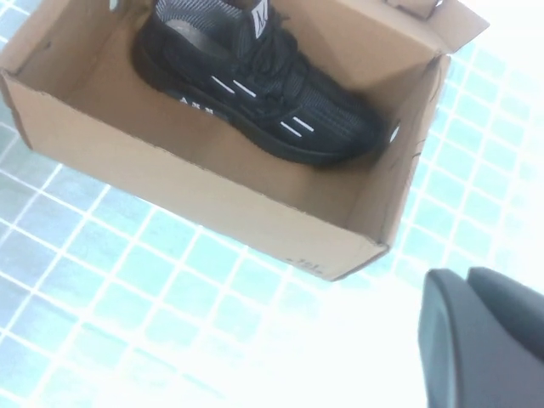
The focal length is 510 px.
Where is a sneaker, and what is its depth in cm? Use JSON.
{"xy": [223, 57], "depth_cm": 45.5}
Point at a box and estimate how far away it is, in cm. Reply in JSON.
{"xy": [76, 40], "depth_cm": 45.0}
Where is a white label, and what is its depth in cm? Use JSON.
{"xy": [259, 12], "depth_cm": 42.8}
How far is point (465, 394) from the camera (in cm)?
6.4
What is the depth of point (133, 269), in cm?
47.6
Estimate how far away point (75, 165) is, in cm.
48.5
